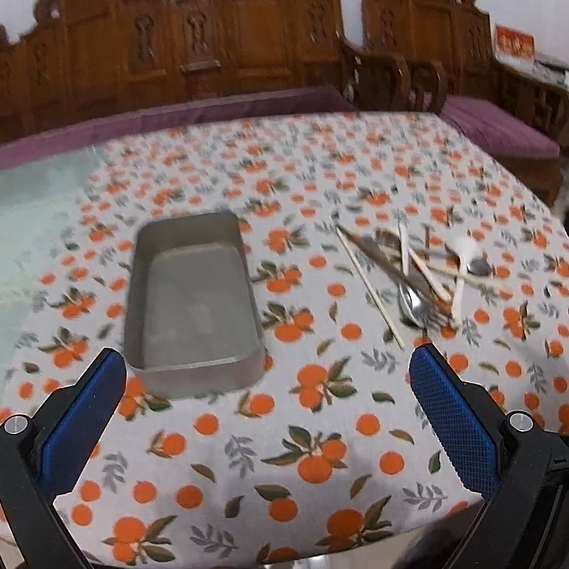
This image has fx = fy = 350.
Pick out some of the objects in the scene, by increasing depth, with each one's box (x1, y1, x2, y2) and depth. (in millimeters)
1. gray metal tray: [123, 211, 265, 398]; 352 mm
2. metal spoon: [398, 218, 425, 328]; 353 mm
3. metal spoon: [448, 235, 480, 325]; 398 mm
4. purple seat cushion: [440, 95, 560, 159]; 984 mm

